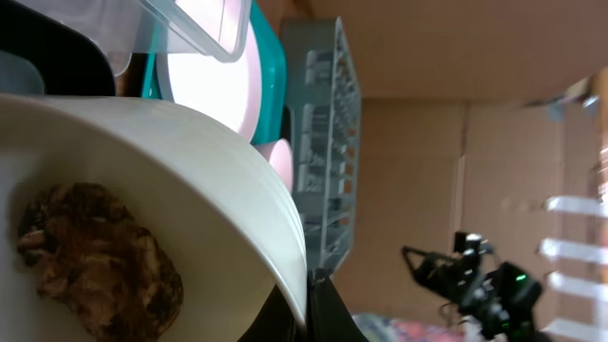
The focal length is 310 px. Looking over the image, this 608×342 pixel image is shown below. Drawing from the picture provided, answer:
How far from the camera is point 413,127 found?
1132mm

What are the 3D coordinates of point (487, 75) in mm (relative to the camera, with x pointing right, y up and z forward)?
(525, 277, 878)

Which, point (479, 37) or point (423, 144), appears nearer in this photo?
point (479, 37)

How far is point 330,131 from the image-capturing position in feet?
1.74

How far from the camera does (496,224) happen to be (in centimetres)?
103.6

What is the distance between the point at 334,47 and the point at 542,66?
0.63m

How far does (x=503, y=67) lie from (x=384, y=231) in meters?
0.63

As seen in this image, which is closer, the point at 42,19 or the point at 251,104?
the point at 42,19

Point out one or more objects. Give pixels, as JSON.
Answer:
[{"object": "bowl", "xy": [218, 199]}]

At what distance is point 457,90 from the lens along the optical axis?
1008 millimetres

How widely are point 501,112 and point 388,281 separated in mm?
714

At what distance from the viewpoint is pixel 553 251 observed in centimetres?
98.9

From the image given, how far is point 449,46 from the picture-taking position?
2.432 feet

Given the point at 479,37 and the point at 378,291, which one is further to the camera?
the point at 378,291

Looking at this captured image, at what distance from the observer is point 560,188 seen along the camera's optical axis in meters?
1.00

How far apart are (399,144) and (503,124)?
1.160 feet

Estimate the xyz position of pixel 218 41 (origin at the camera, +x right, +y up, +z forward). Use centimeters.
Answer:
(-4.9, 7.3, 17.2)

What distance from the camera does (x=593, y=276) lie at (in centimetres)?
95.9
